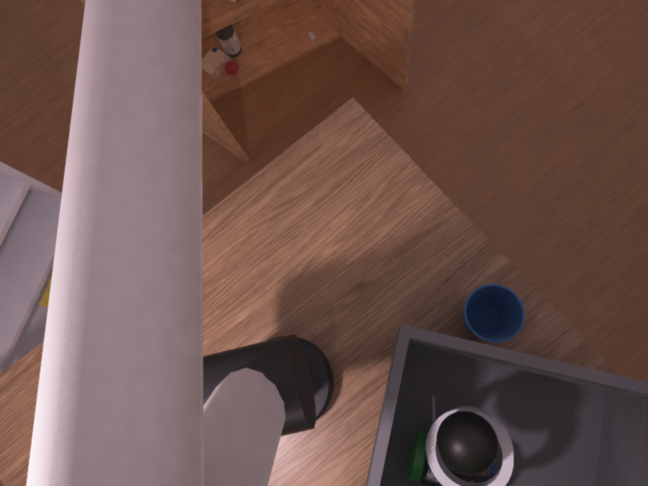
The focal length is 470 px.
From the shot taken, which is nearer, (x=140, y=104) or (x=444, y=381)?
(x=140, y=104)

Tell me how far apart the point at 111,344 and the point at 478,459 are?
42.7cm

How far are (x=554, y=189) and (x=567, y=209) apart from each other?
72 millimetres

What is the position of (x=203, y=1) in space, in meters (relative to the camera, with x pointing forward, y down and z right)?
(1.381, -0.711, -0.354)

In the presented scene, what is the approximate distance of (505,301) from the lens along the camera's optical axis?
2.098 feet

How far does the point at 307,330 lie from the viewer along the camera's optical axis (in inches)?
28.02

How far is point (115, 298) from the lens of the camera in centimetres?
22.0

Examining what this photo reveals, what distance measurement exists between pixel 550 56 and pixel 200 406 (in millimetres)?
1660

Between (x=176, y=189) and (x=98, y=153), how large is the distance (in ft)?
0.144

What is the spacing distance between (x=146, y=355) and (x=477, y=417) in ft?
1.384

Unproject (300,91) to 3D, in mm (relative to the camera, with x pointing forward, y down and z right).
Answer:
(1609, -520, -82)

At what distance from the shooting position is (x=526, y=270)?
1375 millimetres

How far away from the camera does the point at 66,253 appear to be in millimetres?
233

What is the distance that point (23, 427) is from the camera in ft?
2.402

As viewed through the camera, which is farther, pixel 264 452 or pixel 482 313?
pixel 482 313

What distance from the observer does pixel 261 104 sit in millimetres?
1616

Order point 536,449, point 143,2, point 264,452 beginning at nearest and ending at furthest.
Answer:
point 143,2 < point 264,452 < point 536,449

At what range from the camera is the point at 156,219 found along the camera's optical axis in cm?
24.3

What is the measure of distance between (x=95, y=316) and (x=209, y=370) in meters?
0.289

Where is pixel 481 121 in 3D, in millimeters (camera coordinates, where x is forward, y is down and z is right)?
(1501, -390, 504)

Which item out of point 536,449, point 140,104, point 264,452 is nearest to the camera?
point 140,104

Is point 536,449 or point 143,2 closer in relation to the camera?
point 143,2

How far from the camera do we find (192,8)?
1.062ft
